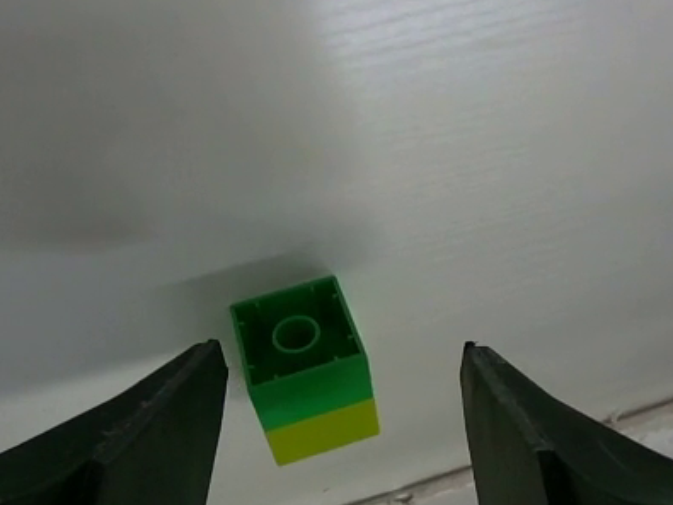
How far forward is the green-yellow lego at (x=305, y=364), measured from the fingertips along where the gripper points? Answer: 0.013 m
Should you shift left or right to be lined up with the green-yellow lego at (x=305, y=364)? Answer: left
